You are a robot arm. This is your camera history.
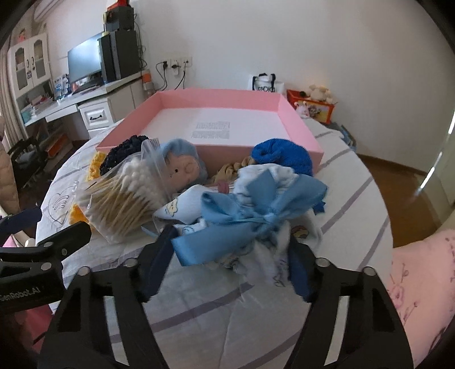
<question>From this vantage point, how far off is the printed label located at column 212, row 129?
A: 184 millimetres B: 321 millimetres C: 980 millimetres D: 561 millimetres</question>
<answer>B</answer>
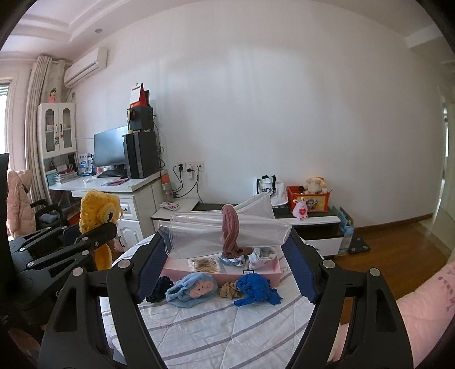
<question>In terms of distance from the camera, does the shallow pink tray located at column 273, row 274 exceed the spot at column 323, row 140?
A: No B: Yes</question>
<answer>A</answer>
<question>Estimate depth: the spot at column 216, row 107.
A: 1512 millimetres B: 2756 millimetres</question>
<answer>A</answer>
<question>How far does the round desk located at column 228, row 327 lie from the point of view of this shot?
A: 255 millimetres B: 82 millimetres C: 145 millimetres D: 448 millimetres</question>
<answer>A</answer>
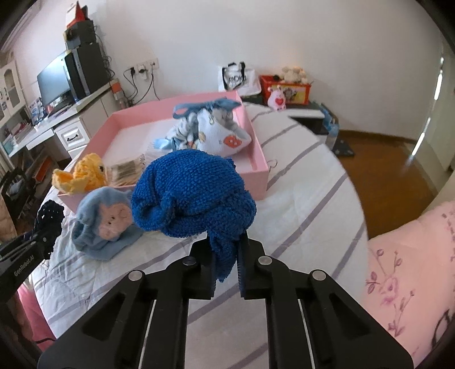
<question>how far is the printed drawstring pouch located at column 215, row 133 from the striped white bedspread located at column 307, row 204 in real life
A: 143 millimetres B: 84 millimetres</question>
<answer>A</answer>
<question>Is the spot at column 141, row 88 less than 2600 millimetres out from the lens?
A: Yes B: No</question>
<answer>A</answer>
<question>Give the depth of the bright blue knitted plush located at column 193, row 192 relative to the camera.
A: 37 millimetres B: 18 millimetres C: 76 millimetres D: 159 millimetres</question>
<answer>C</answer>
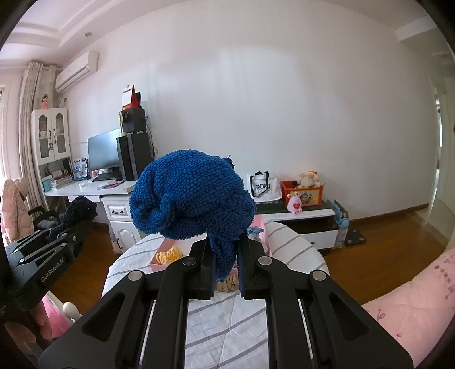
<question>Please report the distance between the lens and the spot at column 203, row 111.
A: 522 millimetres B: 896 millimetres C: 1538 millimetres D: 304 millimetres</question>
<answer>C</answer>
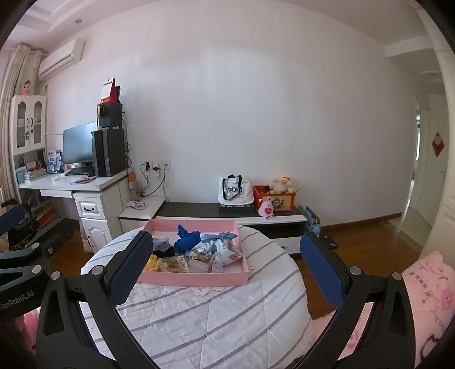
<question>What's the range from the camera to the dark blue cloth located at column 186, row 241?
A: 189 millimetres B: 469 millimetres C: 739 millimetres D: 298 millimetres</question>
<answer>B</answer>
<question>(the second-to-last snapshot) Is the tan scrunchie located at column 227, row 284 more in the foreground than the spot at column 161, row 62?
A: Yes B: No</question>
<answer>A</answer>
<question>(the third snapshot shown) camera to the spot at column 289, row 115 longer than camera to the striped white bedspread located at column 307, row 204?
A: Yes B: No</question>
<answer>A</answer>
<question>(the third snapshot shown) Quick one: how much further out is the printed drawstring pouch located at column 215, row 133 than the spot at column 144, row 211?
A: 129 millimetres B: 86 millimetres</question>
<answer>A</answer>
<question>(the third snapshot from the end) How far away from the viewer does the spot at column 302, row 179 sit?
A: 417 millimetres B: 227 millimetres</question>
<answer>B</answer>
